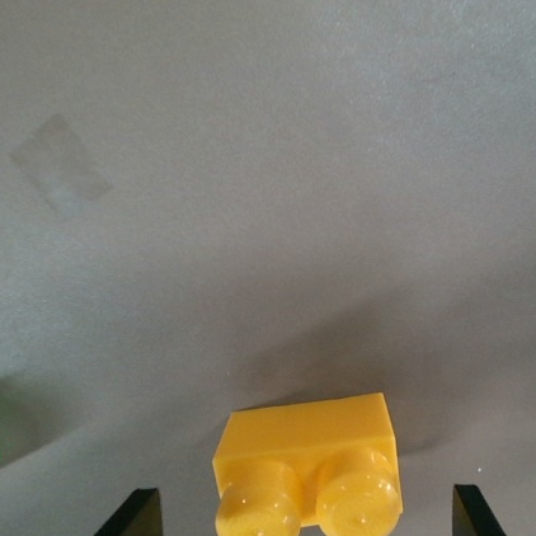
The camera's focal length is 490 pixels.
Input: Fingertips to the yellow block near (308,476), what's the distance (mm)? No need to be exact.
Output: 7 mm
